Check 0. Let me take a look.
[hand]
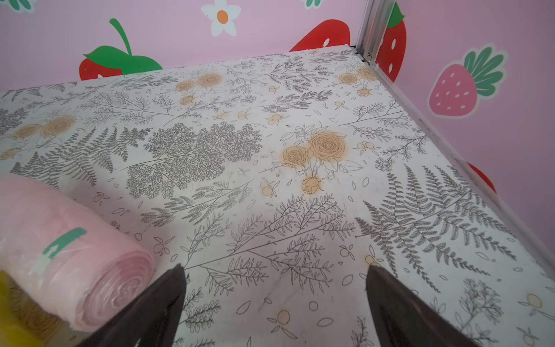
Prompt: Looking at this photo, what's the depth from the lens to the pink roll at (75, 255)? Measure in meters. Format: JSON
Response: {"result_m": 0.124}

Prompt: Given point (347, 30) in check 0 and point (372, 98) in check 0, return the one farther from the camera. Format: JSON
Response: {"result": "point (347, 30) in check 0"}

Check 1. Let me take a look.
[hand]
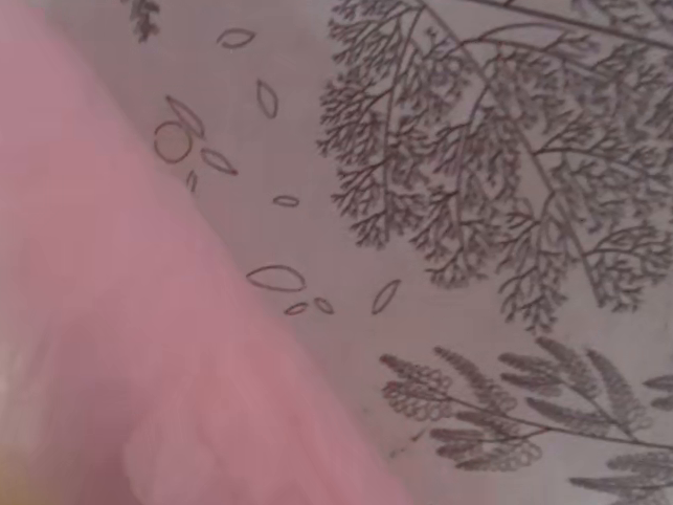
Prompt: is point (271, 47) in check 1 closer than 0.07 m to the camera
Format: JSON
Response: {"result": false}

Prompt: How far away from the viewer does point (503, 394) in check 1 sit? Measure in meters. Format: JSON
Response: {"result_m": 0.149}

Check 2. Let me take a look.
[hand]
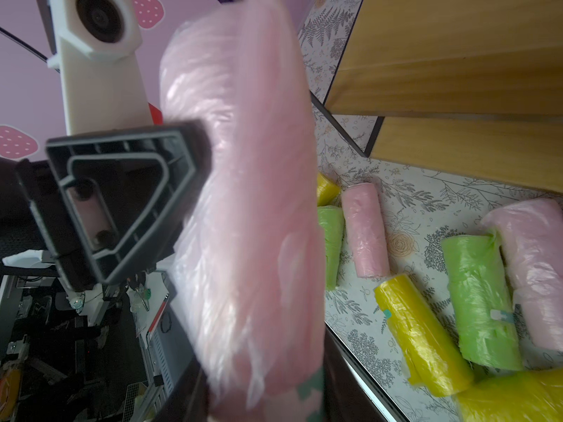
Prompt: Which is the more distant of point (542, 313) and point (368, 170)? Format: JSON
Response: {"result": "point (368, 170)"}

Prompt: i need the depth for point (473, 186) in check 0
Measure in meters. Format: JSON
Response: {"result_m": 0.205}

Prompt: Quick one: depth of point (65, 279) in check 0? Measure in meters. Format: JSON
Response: {"result_m": 0.117}

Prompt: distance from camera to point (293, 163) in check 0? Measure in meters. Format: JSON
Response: {"result_m": 0.225}

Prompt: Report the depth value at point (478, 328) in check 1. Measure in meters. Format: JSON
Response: {"result_m": 0.148}

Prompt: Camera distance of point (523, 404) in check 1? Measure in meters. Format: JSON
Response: {"result_m": 0.150}

